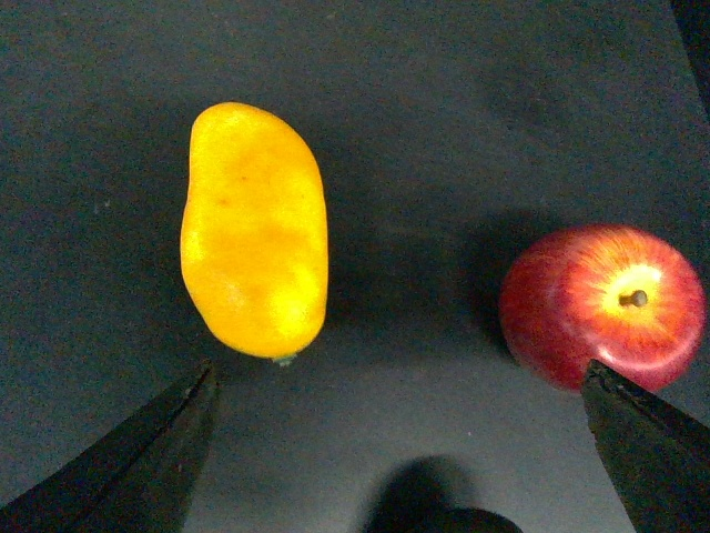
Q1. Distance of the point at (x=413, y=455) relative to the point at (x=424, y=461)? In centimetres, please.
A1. 0.6 cm.

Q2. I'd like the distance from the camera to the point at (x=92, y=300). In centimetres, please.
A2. 20.1 cm.

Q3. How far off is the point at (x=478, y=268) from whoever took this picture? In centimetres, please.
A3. 23.7 cm.

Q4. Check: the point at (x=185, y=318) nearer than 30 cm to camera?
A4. Yes.

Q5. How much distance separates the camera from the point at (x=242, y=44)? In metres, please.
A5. 0.251 m.

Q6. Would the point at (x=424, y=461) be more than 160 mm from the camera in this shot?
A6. Yes.

